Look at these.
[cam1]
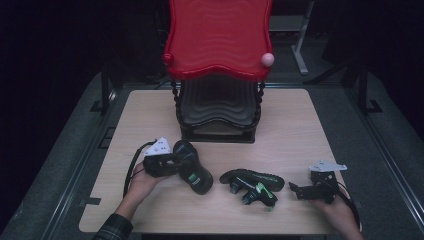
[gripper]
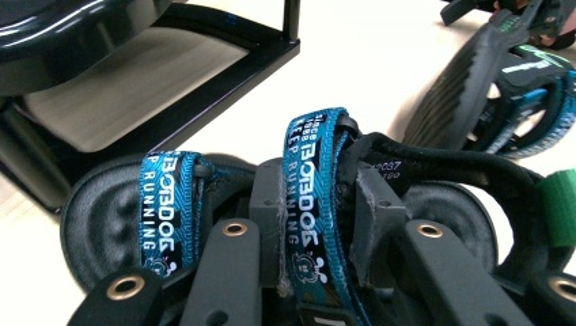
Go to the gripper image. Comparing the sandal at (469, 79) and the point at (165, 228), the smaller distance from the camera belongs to the point at (165, 228).
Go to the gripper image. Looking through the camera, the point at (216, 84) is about 10.1 inches away.
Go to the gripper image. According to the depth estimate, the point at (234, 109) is 10.1 inches from the camera.
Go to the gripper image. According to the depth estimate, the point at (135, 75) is 11.0 inches from the camera.
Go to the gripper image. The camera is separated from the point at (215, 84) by 10.1 inches.
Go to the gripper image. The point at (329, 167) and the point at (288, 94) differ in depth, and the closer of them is the point at (329, 167).
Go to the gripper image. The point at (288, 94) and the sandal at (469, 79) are 5.9 inches apart.
